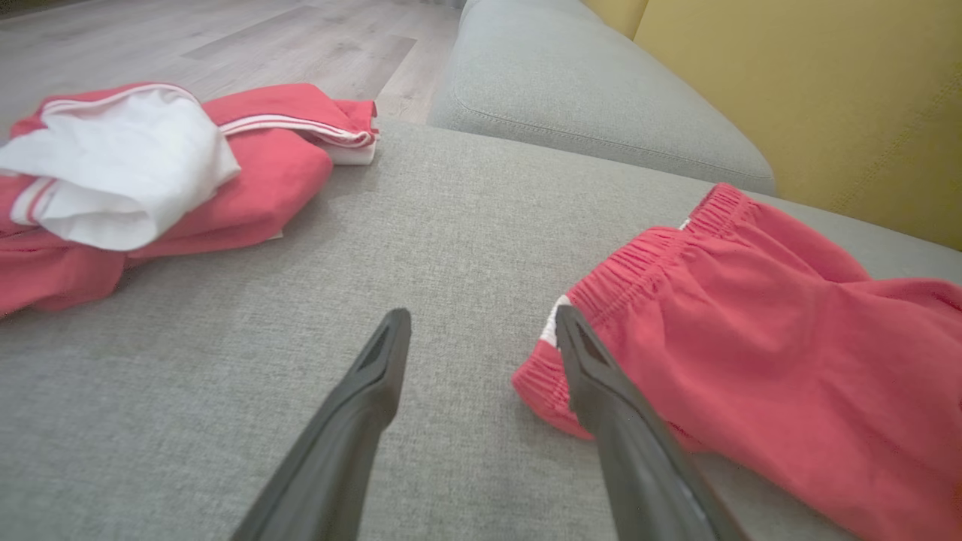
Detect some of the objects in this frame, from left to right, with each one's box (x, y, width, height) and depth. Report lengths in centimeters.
- gray sofa: [0, 119, 962, 422]; 12.5 cm
- red and white jacket: [0, 83, 377, 234]; 11.9 cm
- red shorts: [513, 185, 449, 356]; 13.7 cm

